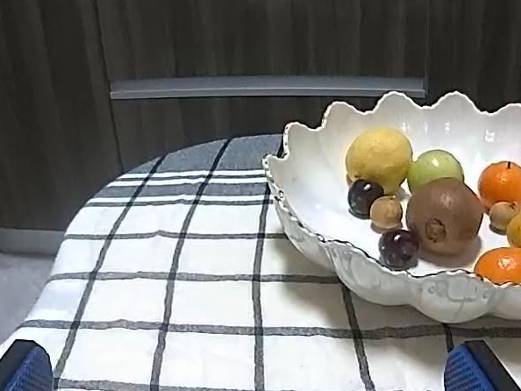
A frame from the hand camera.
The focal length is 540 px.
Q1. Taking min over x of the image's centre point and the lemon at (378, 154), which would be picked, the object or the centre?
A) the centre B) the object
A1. A

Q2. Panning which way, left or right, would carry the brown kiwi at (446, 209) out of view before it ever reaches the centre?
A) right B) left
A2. B

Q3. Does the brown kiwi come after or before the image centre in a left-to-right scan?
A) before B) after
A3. B

